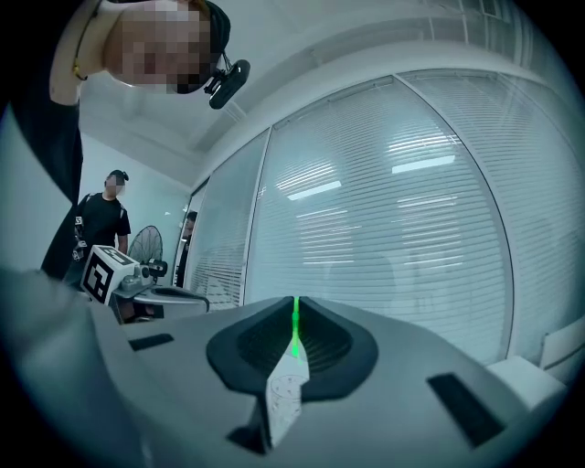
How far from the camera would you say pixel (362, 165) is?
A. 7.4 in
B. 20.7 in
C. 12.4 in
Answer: B
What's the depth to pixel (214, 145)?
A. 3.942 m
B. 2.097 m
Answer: B
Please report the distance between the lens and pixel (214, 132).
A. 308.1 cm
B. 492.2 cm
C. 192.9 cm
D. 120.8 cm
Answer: C
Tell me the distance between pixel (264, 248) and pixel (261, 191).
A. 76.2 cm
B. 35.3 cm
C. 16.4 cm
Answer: B
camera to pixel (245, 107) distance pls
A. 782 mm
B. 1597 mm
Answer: B
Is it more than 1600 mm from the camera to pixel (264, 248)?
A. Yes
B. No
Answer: B
